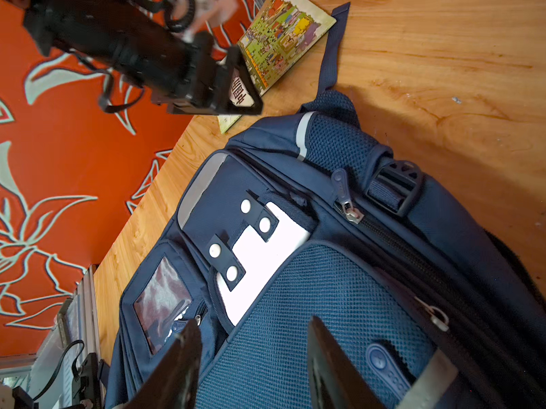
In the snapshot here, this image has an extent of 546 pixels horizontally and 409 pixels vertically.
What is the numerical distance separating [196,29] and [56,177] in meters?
0.42

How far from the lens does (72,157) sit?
42.7cm

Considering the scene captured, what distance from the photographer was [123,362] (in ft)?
0.95

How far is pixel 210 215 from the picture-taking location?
27.9cm

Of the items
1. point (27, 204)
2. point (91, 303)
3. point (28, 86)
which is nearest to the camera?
point (28, 86)

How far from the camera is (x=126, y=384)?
0.27 metres

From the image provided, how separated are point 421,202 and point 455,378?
0.309 feet

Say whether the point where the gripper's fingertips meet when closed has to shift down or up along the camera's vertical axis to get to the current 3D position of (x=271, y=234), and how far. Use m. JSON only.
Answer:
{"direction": "up", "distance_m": 0.021}

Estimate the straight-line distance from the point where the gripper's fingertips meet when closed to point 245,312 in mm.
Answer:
125

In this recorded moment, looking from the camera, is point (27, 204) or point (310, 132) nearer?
point (310, 132)

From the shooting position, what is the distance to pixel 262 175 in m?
0.25

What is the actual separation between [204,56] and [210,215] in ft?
0.53

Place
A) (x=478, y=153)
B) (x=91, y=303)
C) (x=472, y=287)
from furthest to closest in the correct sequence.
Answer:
(x=91, y=303) → (x=478, y=153) → (x=472, y=287)

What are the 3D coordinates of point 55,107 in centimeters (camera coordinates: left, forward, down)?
(39.5, 37.8, -16.6)

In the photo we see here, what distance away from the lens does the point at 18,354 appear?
540 millimetres

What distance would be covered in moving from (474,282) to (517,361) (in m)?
0.03

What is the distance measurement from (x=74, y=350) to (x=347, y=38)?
726 mm

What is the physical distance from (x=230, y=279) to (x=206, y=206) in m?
0.10

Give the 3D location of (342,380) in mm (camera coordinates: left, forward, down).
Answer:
(-19, 66, 45)

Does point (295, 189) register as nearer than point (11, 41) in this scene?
Yes

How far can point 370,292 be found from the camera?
0.464ft

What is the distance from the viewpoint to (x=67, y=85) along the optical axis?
1.231 ft

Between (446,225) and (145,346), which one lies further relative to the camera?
(145,346)

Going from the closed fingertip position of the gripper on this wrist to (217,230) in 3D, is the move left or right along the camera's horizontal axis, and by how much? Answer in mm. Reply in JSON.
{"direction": "left", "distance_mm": 58}

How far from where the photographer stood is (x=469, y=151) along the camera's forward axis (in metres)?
0.20

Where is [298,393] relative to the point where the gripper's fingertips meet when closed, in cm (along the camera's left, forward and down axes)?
(-2.5, 5.5, 6.4)

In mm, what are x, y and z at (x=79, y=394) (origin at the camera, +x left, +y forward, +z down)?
(330, 374, 304)
